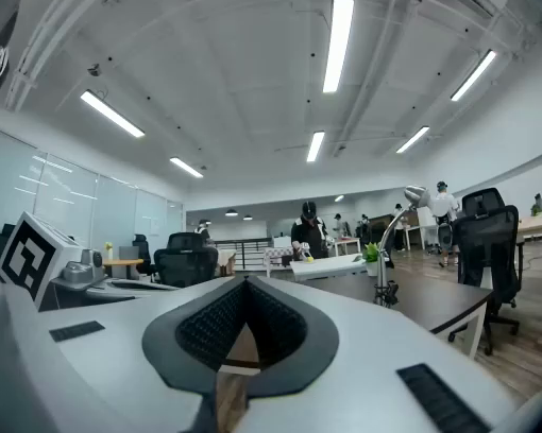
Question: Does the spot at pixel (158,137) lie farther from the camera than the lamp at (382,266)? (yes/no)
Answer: yes

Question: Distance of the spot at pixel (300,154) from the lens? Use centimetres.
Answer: 472.1 cm

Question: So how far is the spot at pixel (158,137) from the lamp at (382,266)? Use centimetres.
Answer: 453.5 cm

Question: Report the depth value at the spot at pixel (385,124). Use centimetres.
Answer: 328.6 cm

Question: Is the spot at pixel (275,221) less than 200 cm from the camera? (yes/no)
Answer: no

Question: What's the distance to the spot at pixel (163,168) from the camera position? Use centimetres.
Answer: 398.8 cm

